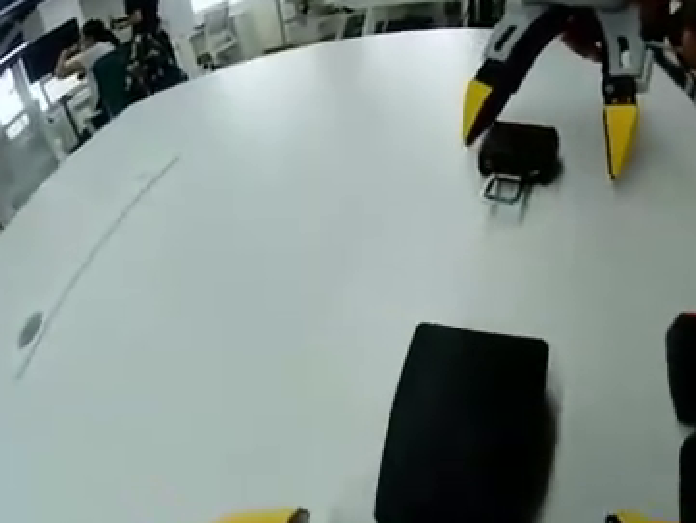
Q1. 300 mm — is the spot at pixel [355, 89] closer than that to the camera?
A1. No.

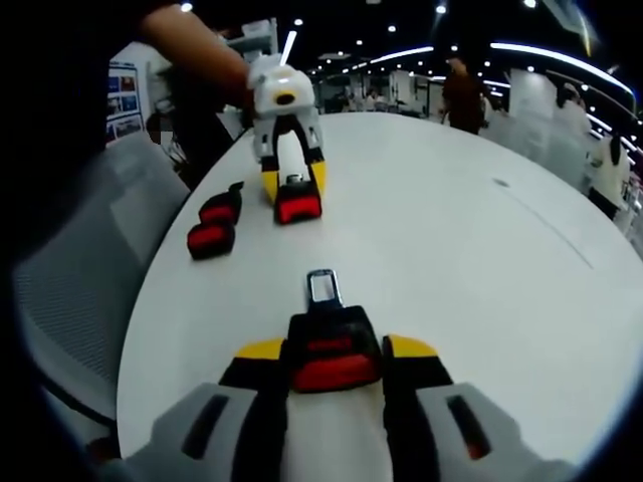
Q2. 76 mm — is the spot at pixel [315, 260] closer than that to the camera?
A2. No.

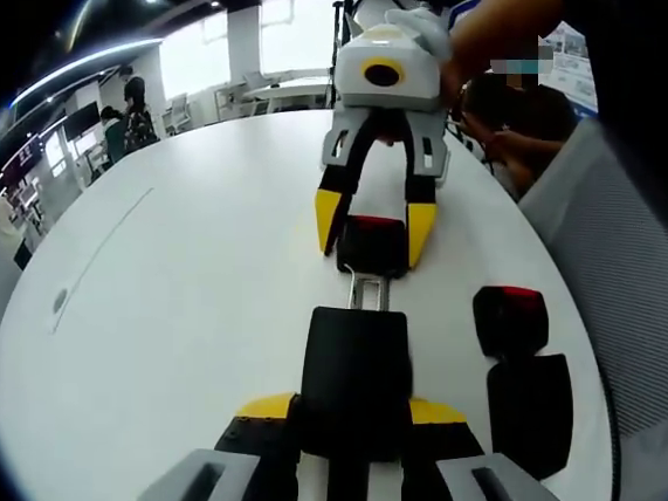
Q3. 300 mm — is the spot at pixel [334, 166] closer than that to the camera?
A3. Yes.

